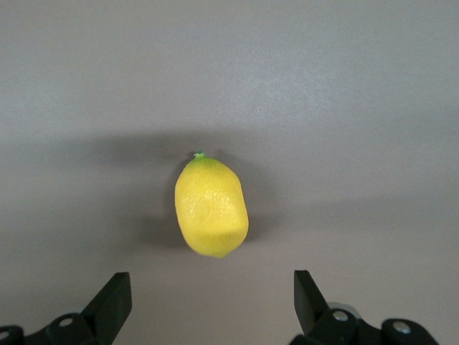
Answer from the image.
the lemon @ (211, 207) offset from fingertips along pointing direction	5.7 cm
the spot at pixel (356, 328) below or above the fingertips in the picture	below
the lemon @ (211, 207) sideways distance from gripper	0.4 cm to the left
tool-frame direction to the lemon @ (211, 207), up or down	up
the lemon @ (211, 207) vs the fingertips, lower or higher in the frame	higher
